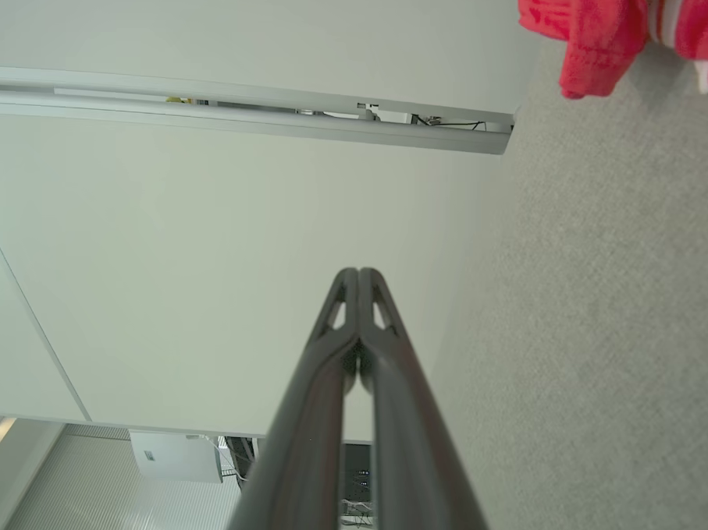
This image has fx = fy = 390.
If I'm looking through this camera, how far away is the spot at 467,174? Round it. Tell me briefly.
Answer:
The spot at 467,174 is at a depth of 69 centimeters.
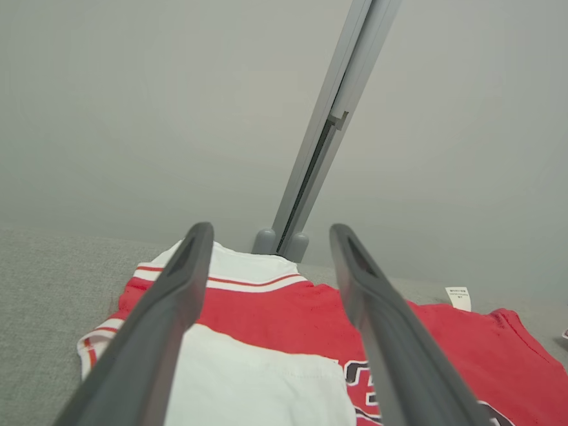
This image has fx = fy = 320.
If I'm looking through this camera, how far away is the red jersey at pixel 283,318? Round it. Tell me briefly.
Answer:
The red jersey at pixel 283,318 is at a depth of 26 centimeters.
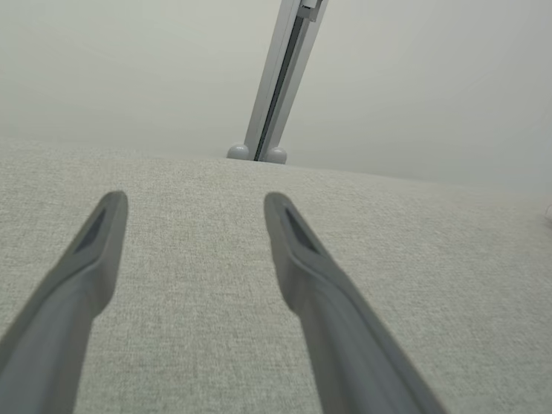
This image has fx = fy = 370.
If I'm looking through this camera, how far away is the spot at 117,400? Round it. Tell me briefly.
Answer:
The spot at 117,400 is at a depth of 15 centimeters.
